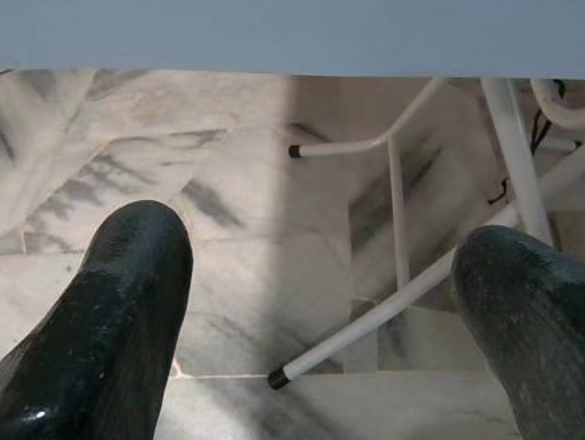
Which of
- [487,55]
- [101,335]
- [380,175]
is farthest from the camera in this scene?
[380,175]

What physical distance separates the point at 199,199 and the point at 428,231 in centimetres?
43.2

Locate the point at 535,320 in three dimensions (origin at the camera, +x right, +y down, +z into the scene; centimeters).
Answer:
(3.5, 1.4, 7.7)

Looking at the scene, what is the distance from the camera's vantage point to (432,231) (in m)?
0.979

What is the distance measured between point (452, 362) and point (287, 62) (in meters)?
0.744

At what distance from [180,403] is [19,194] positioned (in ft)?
1.797

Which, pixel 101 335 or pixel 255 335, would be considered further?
pixel 255 335

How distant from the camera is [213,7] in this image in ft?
0.618

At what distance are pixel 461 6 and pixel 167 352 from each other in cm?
15.3

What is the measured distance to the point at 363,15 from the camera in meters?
0.186

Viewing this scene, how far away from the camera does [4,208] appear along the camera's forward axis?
1037mm

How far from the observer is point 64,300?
0.077 metres

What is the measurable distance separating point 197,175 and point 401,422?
58.9 centimetres

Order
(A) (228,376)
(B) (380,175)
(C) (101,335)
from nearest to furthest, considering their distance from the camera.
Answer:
(C) (101,335)
(A) (228,376)
(B) (380,175)

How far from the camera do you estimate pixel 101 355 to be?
62 millimetres

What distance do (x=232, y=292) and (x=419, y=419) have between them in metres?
0.358

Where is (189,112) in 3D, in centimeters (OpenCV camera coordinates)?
(-22.5, -23.4, 118.3)

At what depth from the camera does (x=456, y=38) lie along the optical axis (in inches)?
7.44

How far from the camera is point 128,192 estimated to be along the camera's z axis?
105.1 centimetres

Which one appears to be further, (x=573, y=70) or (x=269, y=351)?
(x=269, y=351)

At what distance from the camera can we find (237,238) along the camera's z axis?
3.210ft

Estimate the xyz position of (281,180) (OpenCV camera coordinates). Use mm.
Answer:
(-21, -76, 1052)

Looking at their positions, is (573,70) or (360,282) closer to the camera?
(573,70)
